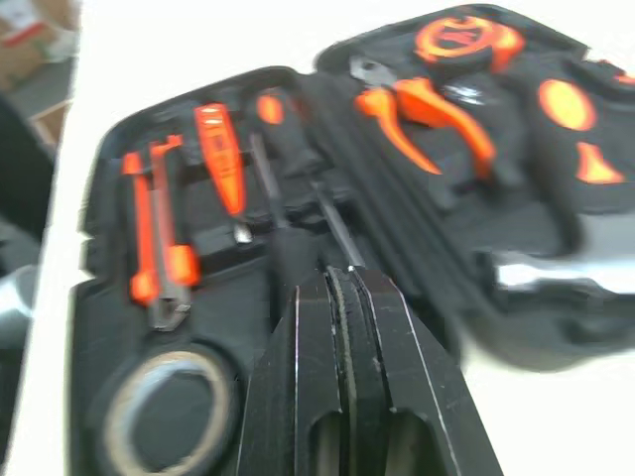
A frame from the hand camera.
How much farther from the viewer is the point at column 568, row 290 than the point at column 416, row 338, in cm?
Answer:
That's about 7.4 cm.
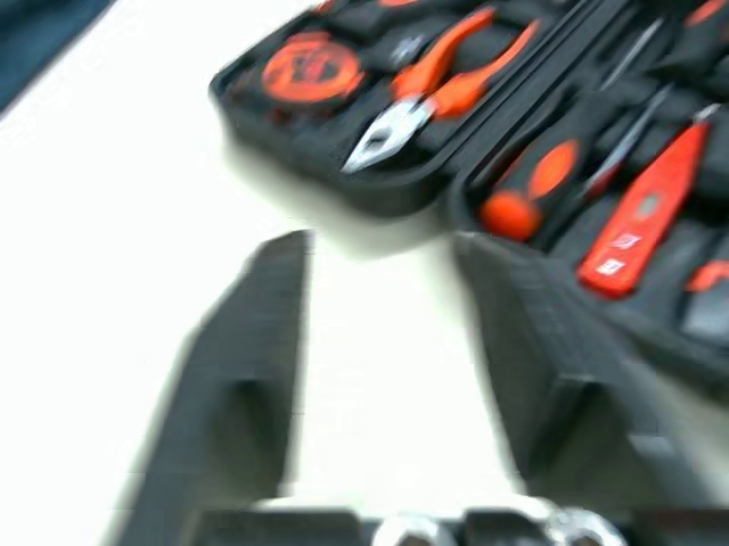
How much farther from the viewer is the point at column 400, row 57 than the point at column 681, row 228, in cm?
Answer:
That's about 7.5 cm.
